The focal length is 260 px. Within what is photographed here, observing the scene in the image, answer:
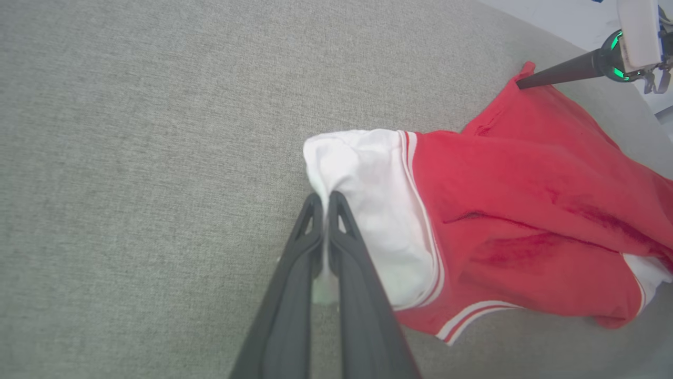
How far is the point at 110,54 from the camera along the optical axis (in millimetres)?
170

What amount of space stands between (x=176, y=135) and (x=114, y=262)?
0.082 m

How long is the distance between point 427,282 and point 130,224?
0.170 m

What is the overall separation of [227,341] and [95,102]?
0.555ft

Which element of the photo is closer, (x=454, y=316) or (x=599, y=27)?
(x=454, y=316)

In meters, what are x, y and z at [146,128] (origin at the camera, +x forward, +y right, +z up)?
(0.160, -0.120, 0.034)

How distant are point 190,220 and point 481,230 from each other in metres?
0.196

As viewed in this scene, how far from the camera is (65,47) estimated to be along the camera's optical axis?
164mm

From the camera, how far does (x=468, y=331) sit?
0.180 metres

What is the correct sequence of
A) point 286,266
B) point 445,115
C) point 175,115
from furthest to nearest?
point 445,115, point 175,115, point 286,266

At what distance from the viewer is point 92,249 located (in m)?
0.136

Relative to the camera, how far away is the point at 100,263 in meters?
0.136

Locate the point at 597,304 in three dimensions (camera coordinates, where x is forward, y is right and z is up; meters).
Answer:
(0.197, 0.217, -0.102)

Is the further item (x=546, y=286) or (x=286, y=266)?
(x=546, y=286)

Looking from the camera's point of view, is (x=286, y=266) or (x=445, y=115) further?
(x=445, y=115)

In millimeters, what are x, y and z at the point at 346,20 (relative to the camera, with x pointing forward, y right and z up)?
(249, 12, 158)

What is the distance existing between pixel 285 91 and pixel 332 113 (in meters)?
0.040

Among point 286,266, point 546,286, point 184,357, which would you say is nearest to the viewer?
point 286,266

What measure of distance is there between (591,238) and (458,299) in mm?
138

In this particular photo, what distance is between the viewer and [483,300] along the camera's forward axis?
0.184m

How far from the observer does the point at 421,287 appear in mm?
135

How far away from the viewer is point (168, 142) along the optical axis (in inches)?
6.35

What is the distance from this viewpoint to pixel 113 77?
0.165 meters
